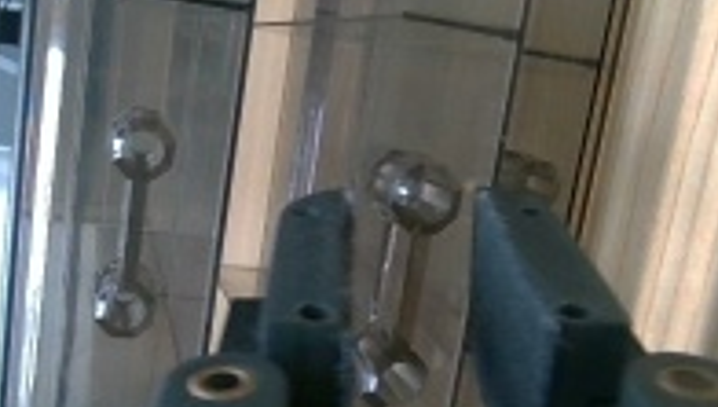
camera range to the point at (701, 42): 5.4 in
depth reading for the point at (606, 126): 6.1 in
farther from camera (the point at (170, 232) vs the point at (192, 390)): The point at (170, 232)
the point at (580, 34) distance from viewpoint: 5.8 in
